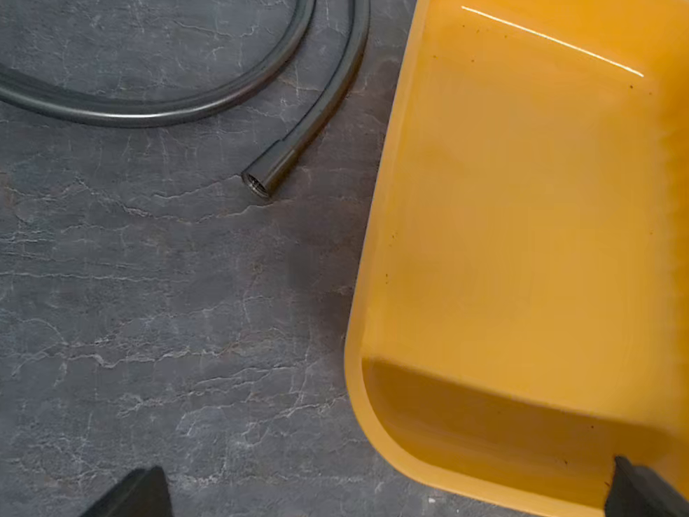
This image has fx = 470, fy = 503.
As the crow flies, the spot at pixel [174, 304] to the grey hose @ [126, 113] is 4in.
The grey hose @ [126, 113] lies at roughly 11in from the camera.
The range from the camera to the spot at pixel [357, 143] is 13in.
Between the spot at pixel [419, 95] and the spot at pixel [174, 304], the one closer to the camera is the spot at pixel [174, 304].
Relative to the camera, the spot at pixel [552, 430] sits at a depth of 11in.
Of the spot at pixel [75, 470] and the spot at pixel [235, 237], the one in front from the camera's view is the spot at pixel [75, 470].
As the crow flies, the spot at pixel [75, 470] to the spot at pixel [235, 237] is 5in.
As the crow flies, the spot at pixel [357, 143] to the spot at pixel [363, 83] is 2in.
